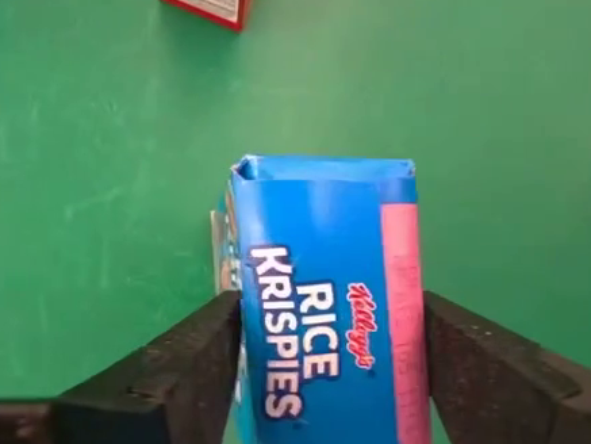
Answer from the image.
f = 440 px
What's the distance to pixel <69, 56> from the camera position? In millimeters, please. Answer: 201 mm
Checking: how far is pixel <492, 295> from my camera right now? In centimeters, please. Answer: 23.3 cm
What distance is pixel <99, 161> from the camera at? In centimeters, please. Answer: 20.0 cm
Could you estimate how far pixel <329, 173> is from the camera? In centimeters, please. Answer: 9.2 cm
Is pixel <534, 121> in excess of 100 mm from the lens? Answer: yes
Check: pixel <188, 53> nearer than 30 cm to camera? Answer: yes
